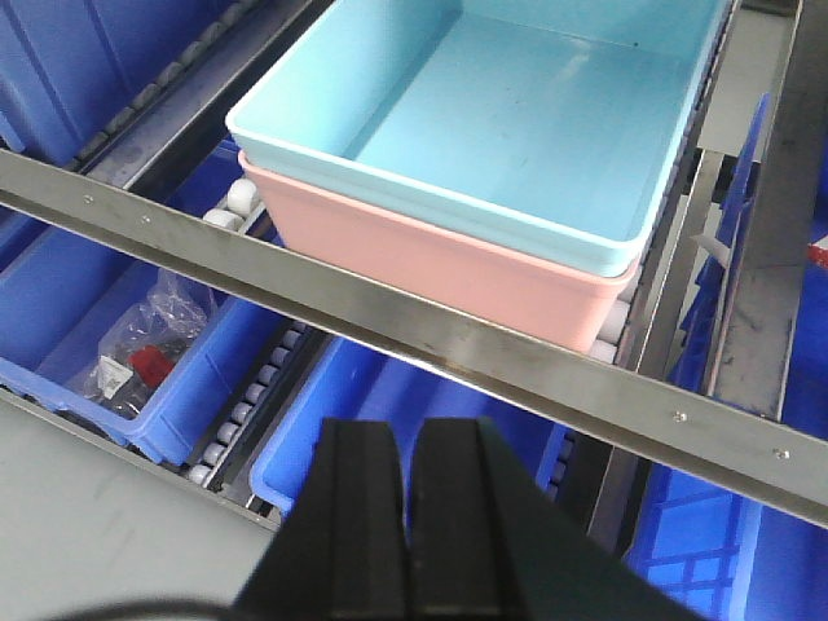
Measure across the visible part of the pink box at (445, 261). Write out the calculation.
Actual size ≈ 21.8 cm
Edges: (269, 213), (609, 307)
Size in pixels = √((609 − 269)² + (307 − 213)²) = 353 px
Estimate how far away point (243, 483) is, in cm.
90.1
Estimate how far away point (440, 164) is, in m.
0.46
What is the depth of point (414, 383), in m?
0.90
